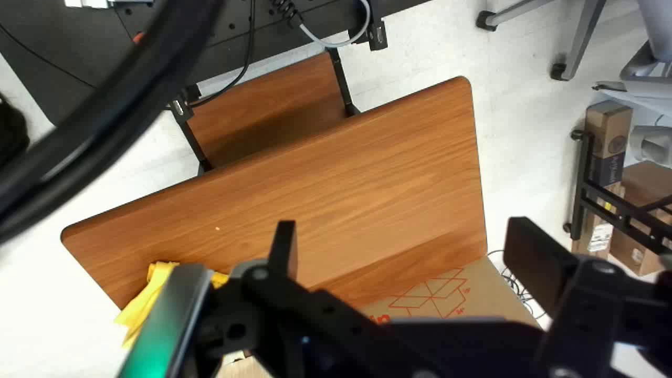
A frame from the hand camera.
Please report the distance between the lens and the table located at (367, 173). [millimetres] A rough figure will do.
574
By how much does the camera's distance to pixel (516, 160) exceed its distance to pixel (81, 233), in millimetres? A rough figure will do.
1059
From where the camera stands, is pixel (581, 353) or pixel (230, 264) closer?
pixel (581, 353)
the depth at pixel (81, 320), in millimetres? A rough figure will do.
1494
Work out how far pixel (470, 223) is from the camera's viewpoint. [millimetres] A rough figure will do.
680
